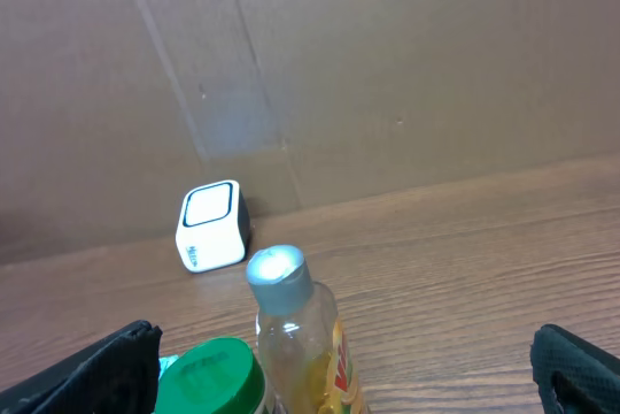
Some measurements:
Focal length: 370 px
Q: Answer false or true: in the wrist camera view, the gripper is to the left of the green-lidded jar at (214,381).
A: False.
Q: Would the green-lidded jar be on the left or right hand side of a person looking over the camera's shoulder?
A: Left.
Q: If the photo were a map with north at the top, would the silver cap at (278,271) be south of the green-lidded jar?
A: No.
